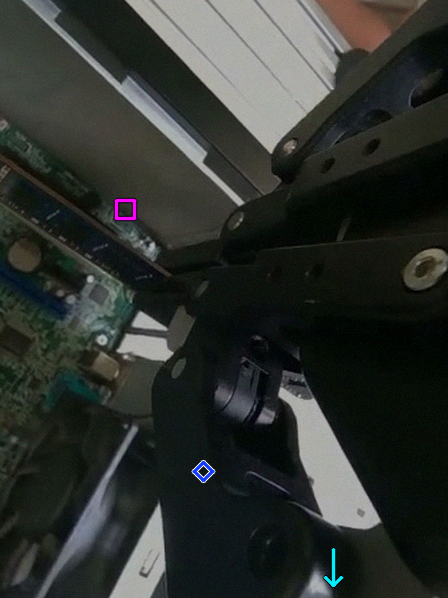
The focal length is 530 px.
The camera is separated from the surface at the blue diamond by 9 centimetres.
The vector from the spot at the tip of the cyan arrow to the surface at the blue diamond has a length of 3 centimetres.
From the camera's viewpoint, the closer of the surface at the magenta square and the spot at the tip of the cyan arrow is the spot at the tip of the cyan arrow.
